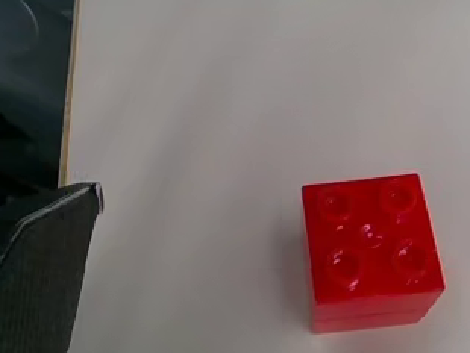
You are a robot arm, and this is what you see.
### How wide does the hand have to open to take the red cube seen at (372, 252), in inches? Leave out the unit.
1.2

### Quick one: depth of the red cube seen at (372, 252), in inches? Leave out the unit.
5.7

